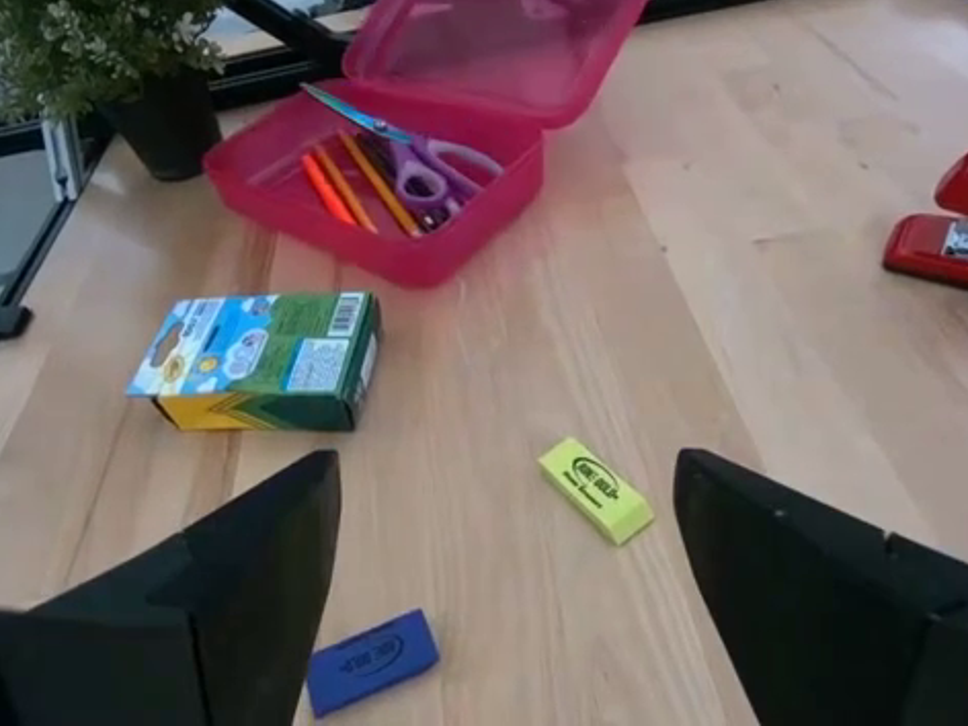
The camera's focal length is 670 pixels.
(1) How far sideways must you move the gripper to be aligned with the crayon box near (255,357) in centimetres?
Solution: left by 10.3
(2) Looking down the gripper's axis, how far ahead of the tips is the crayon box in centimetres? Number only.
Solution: 21.3
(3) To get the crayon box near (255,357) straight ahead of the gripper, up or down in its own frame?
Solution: down
